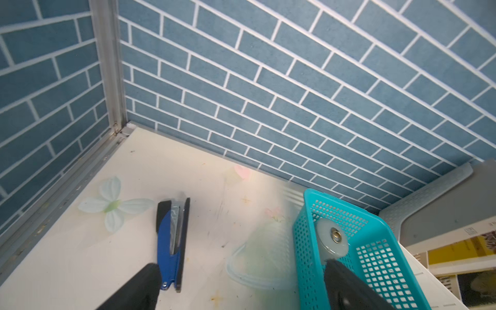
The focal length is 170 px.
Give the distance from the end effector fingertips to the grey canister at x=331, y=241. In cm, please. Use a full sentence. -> The separation between the fingertips and the grey canister at x=331, y=241 measures 33.6 cm.
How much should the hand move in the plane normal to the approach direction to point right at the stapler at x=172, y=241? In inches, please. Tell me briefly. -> Move 4.9 in to the left and 6.6 in down.
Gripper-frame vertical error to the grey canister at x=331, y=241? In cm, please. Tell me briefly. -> It's 20.5 cm down.
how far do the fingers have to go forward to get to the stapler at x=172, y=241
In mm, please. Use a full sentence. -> Along the gripper's pointing direction, the stapler at x=172, y=241 lies ahead of the fingertips by 159 mm.
